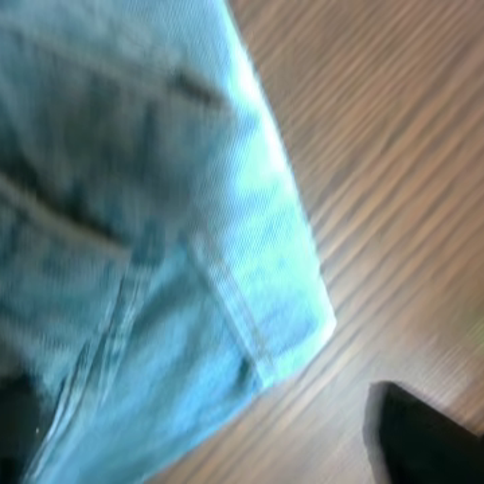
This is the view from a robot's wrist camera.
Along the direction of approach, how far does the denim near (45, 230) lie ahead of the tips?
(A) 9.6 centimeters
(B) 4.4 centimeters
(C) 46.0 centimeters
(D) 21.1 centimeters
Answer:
(B) 4.4 centimeters
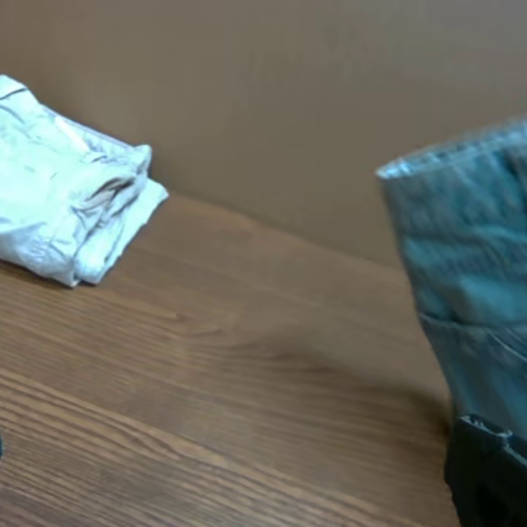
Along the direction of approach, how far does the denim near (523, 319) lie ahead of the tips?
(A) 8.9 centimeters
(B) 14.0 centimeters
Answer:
(B) 14.0 centimeters
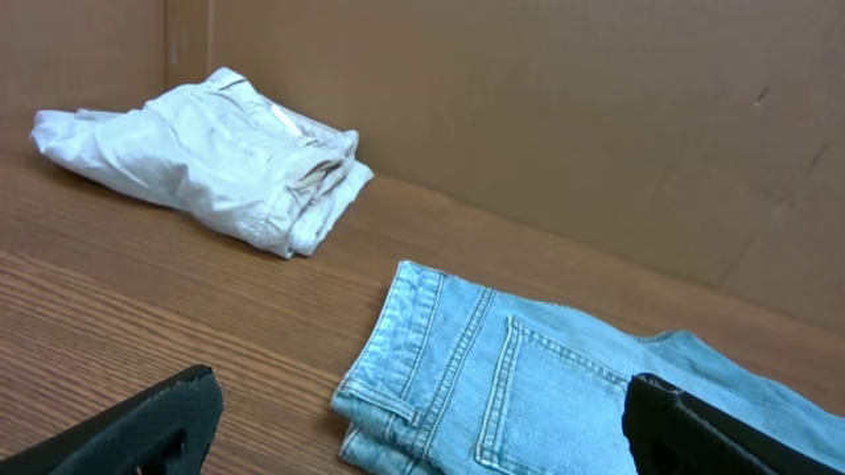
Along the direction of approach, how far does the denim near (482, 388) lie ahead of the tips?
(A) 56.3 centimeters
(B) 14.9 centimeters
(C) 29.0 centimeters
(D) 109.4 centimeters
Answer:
(B) 14.9 centimeters
